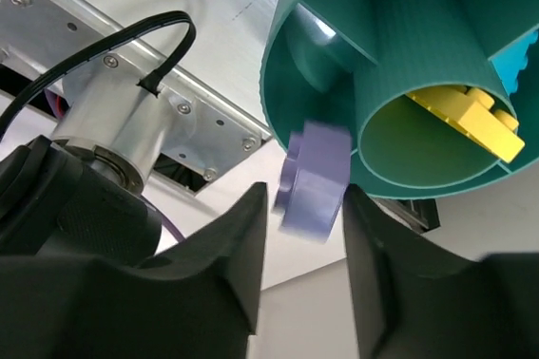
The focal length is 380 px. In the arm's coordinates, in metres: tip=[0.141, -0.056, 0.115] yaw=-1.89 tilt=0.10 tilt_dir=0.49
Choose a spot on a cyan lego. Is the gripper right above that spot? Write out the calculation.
Cyan lego: at (513, 65)
Where the gripper would land: (304, 190)
Offset right in the image ≈ 0.102 m
Offset up in the image ≈ 0.012 m
Image right, in the arm's axes = (cos(yaw), sin(yaw)) = (cos(-1.89), sin(-1.89)) = (-0.314, -0.949)
Image up, in the arm's axes = (-sin(yaw), cos(yaw)) = (0.949, -0.314)
Move = offset right × image right + offset up × image up = 0.102 × (-0.314, -0.949) + 0.012 × (0.949, -0.314) = (-0.021, -0.101) m
New position = tip + move = (0.141, -0.056) + (-0.021, -0.101) = (0.120, -0.157) m
Distance to move = √((-0.021)² + (-0.101)²) = 0.103 m
Lined up (within 0.02 m)? 0.103 ≥ 0.02, so no
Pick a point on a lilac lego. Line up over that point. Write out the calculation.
Lilac lego: at (309, 183)
Where the gripper would land: (304, 190)
Offset right in the image ≈ 0.004 m
Offset up in the image ≈ 0.015 m
Image right, in the arm's axes = (cos(yaw), sin(yaw)) = (cos(-1.89), sin(-1.89)) = (-0.314, -0.949)
Image up, in the arm's axes = (-sin(yaw), cos(yaw)) = (0.949, -0.314)
Move = offset right × image right + offset up × image up = 0.004 × (-0.314, -0.949) + 0.015 × (0.949, -0.314) = (0.013, -0.009) m
New position = tip + move = (0.141, -0.056) + (0.013, -0.009) = (0.154, -0.065) m
Distance to move = √(0.013² + (-0.009)²) = 0.016 m
Lined up before the move (within 0.02 m)? 0.016 < 0.02, so yes
